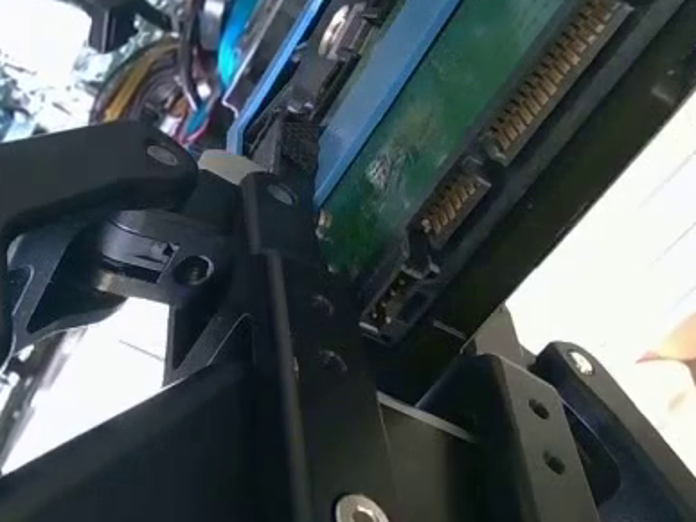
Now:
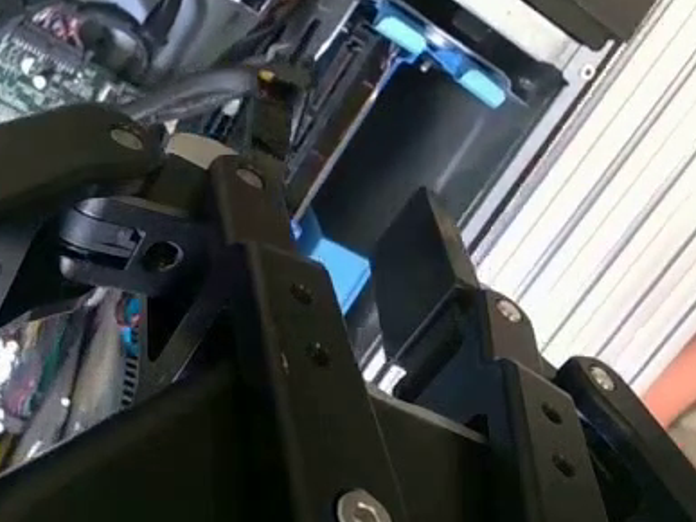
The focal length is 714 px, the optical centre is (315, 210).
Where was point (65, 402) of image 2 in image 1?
hidden
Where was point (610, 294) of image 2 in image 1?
out of view
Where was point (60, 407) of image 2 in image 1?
hidden
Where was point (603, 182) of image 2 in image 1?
out of view
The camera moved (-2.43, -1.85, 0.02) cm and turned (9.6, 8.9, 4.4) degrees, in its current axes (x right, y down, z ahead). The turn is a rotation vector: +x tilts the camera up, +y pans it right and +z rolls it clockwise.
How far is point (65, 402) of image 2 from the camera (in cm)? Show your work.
In image 1: hidden, so can't triangulate
Depth by eye ≈ 31.1 cm
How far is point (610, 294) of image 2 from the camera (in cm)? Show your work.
In image 1: out of view, so can't triangulate
Depth by eye ≈ 46.0 cm
